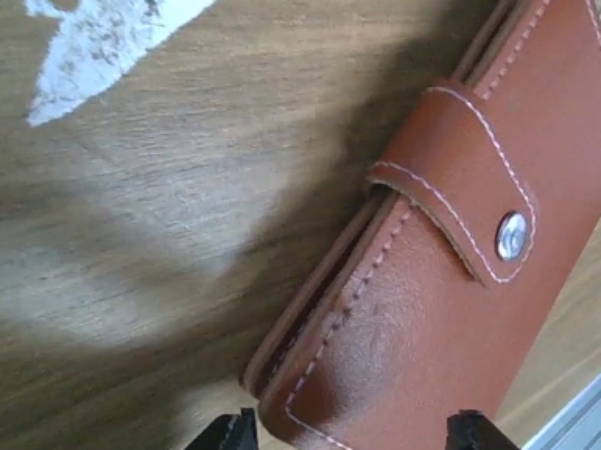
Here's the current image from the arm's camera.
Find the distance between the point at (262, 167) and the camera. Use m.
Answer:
Its depth is about 0.096 m.
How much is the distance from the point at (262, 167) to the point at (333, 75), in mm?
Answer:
Roughly 20 mm in a straight line.
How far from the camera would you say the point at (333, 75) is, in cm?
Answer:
It's 10.1 cm away.
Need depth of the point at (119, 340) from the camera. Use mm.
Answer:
That's 88 mm.
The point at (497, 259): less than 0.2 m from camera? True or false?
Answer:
true
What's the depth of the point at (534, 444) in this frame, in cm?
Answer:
It's roughly 21.9 cm from the lens.
